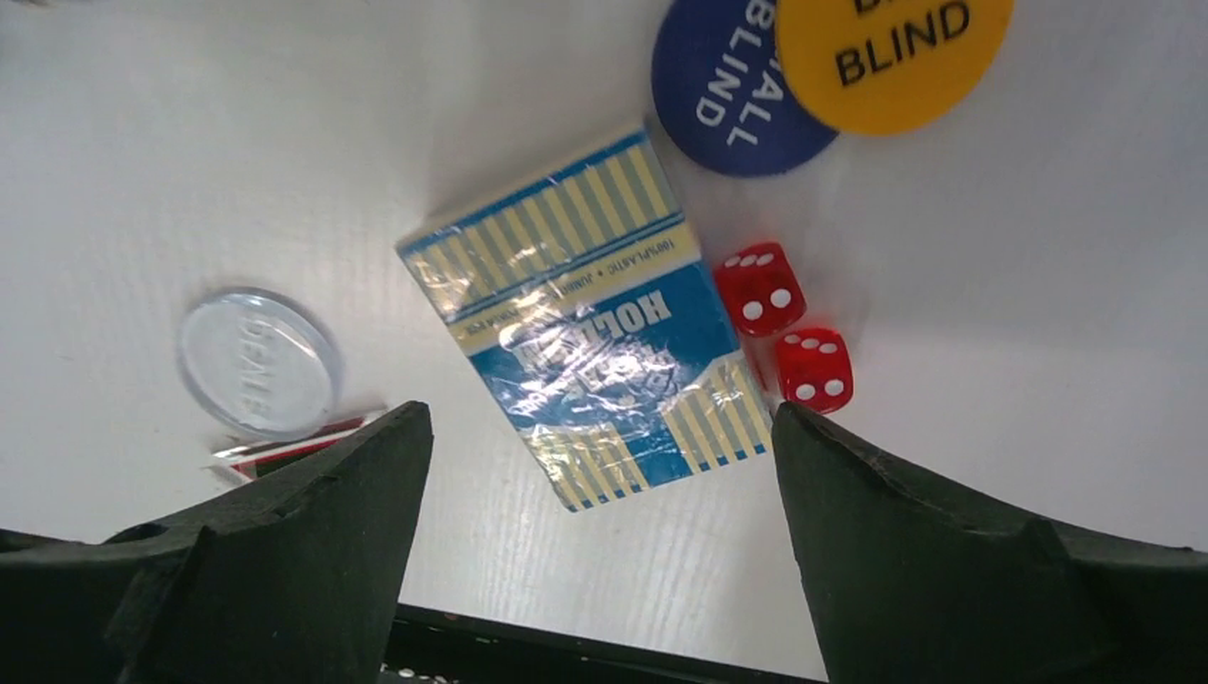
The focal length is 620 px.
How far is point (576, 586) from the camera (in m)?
0.23
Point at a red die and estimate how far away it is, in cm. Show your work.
Position in the image: (757, 281)
Endpoints: (743, 251), (777, 330)
Size in the image = √((777 - 743)² + (330 - 251)²) = 86 px
True size ≈ 2.1 cm
Distance = focal length · true size / size in the image = 620 · 2.1 / 86 = 15.1 cm
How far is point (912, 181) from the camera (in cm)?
14.8
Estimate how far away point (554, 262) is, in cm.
14.3
